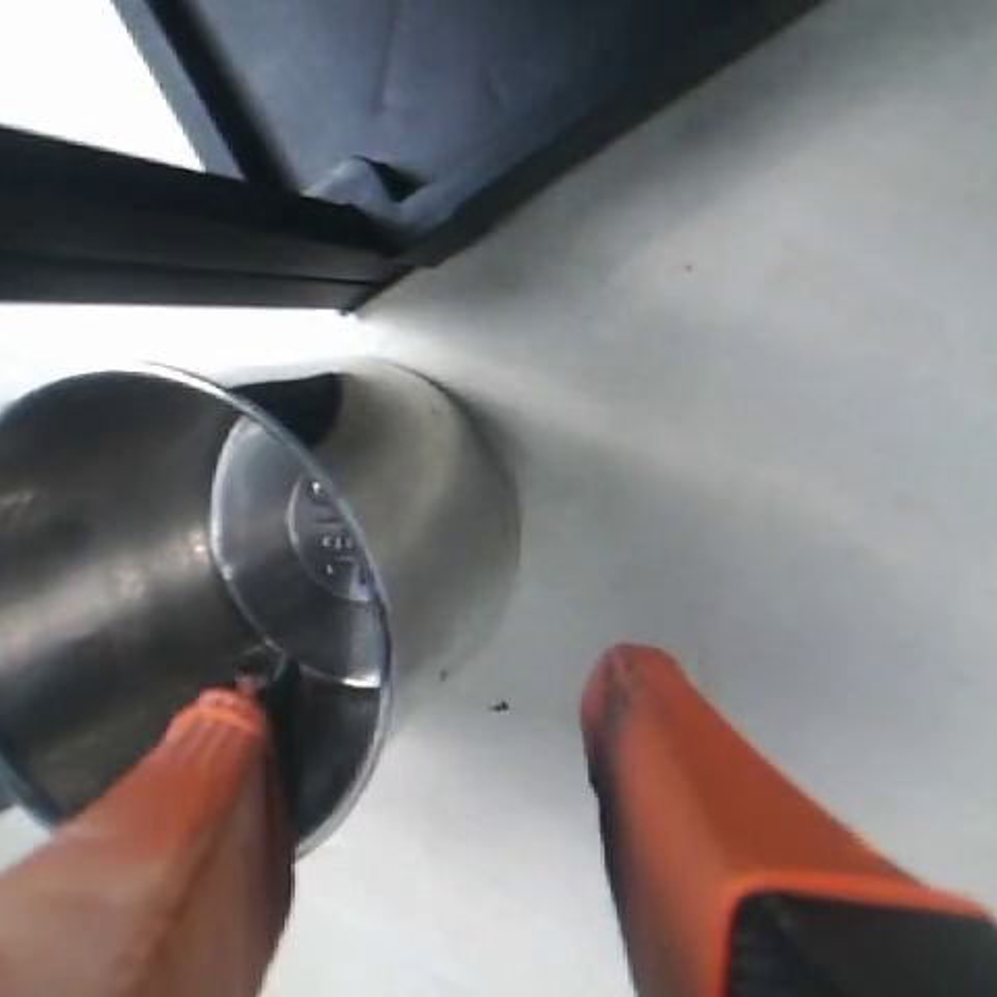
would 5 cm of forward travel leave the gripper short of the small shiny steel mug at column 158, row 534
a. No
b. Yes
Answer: b.
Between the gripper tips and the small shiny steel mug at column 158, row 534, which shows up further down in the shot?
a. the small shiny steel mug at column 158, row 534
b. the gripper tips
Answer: b.
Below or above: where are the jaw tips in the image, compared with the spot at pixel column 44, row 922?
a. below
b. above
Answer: b.
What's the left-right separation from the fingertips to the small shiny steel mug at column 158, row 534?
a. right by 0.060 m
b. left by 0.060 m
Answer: b.
